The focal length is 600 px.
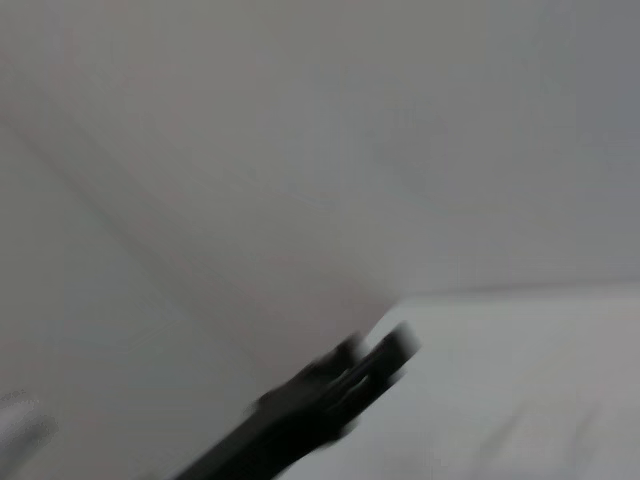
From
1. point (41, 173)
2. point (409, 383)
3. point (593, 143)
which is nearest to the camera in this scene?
point (593, 143)

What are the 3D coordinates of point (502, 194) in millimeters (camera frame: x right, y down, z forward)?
(150, -40, 520)

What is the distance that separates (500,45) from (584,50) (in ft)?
0.193

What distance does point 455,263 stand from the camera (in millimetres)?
631

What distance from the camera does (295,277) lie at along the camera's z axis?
904 mm

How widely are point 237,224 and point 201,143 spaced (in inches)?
5.86

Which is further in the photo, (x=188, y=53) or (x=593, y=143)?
(x=188, y=53)

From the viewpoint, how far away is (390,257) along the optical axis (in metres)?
0.701

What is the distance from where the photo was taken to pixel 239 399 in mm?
1375

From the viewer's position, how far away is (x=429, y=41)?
462 mm

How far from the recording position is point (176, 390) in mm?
1344

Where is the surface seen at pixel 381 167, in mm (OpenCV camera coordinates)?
(55, -74, 601)

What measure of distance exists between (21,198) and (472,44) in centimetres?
111.0

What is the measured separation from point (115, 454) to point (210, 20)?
103.2 centimetres

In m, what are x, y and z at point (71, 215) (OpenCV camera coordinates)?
(-0.536, -0.055, 1.284)

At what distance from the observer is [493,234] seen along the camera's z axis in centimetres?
56.0

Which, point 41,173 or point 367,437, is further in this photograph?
point 41,173

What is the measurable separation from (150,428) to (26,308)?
14.35 inches

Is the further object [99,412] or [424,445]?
[99,412]

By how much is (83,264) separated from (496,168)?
1.030 meters

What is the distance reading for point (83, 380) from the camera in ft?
4.256

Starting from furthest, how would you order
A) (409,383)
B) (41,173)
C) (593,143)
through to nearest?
(41,173) → (409,383) → (593,143)

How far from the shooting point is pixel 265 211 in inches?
32.42
